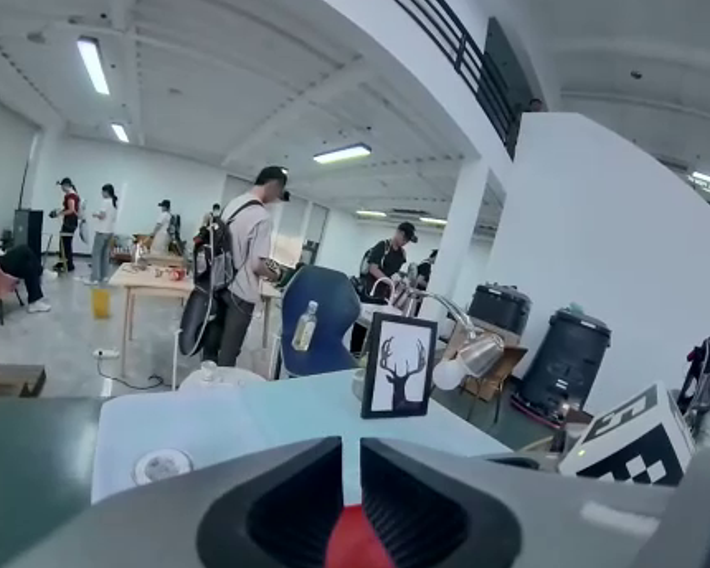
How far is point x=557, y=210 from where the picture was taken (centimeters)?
241.9
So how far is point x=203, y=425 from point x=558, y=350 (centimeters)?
256.6
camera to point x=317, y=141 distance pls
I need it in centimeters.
350.3
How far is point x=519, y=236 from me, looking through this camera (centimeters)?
270.4
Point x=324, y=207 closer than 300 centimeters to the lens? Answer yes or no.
No
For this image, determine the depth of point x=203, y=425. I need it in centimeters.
29.2
